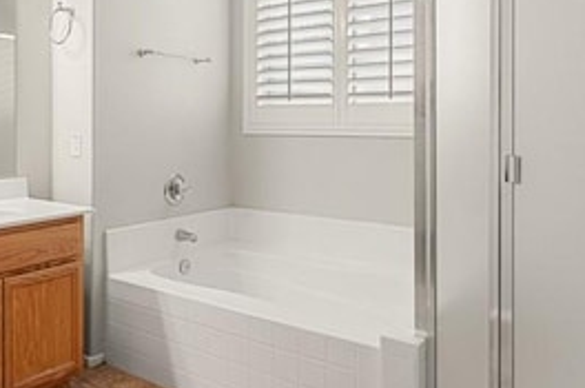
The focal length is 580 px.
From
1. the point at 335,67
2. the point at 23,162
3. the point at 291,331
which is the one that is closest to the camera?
the point at 291,331

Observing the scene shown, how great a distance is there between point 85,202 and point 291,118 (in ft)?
4.37

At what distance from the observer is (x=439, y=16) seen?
200cm

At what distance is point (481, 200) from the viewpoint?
201 cm

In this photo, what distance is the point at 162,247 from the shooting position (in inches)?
127

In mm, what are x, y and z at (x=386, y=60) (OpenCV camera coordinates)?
(475, -718, 3121)

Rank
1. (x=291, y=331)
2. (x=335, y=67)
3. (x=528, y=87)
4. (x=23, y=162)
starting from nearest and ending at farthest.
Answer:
1. (x=528, y=87)
2. (x=291, y=331)
3. (x=23, y=162)
4. (x=335, y=67)

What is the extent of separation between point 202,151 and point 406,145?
1.19 metres

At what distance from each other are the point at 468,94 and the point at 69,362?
1.94m

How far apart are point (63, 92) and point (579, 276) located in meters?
2.34

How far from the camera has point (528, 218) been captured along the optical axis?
6.40ft

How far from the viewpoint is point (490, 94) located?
195cm

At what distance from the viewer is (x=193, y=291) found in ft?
8.96

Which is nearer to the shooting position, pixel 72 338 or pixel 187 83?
pixel 72 338

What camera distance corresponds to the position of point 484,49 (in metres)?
1.95

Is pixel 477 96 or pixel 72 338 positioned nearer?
pixel 477 96

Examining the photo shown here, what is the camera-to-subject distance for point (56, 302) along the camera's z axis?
2.43m

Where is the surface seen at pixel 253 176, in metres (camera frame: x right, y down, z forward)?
(-0.27, -0.13, 3.69)

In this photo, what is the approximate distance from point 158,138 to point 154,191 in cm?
30

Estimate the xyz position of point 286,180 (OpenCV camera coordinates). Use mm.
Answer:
(-60, -96, 3574)

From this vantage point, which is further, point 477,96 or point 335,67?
point 335,67

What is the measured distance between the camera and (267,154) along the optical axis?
3.62m

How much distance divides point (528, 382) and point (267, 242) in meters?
1.90
